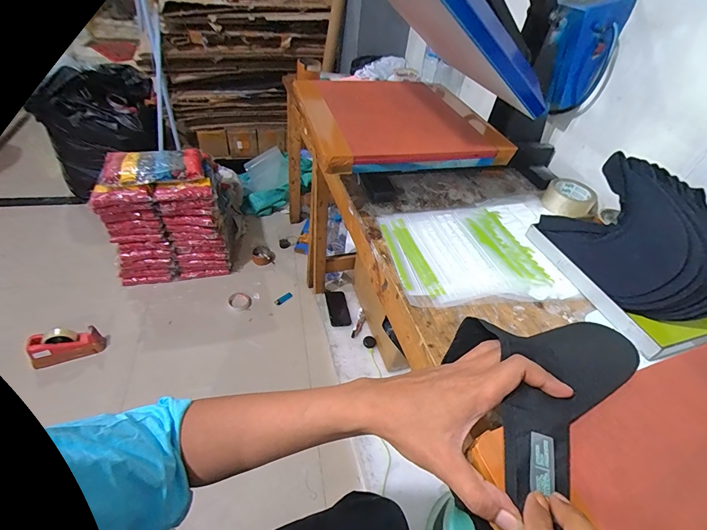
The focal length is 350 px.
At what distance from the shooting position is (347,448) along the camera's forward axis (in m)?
1.066

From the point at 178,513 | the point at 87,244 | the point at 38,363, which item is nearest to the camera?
the point at 178,513

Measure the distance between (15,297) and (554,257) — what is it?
171.1 cm

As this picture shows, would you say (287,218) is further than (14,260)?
Yes

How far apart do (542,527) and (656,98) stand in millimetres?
781

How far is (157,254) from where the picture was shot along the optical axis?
132.3cm

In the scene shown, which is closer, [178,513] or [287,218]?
[178,513]

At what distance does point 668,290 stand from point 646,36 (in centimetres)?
47.5

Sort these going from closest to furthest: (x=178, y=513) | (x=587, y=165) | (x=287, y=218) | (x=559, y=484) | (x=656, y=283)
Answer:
(x=559, y=484) < (x=178, y=513) < (x=656, y=283) < (x=587, y=165) < (x=287, y=218)

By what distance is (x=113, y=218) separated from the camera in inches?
46.15

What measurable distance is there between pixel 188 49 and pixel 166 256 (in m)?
0.797

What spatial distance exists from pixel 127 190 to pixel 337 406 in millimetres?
1136

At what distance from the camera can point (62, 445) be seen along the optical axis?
273mm

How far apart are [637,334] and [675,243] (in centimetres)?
15.1

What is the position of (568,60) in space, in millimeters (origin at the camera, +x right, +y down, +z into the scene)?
(437, -417, 717)

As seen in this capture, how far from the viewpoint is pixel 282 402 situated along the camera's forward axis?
355 millimetres

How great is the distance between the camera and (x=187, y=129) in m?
1.649

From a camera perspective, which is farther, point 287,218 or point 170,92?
point 287,218

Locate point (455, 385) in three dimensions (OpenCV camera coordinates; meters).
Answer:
(0.091, 0.107, 0.313)

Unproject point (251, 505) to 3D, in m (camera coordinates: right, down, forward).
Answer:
(-0.281, 0.661, 0.967)

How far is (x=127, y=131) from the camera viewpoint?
1413 millimetres

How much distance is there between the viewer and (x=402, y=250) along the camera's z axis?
640 millimetres

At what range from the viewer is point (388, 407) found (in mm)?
311
